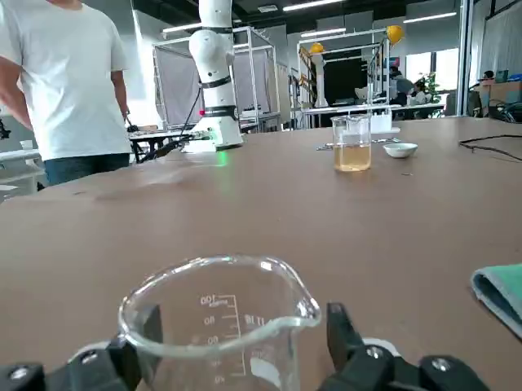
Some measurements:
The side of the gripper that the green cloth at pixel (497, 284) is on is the right.
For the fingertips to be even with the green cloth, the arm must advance 31 mm.
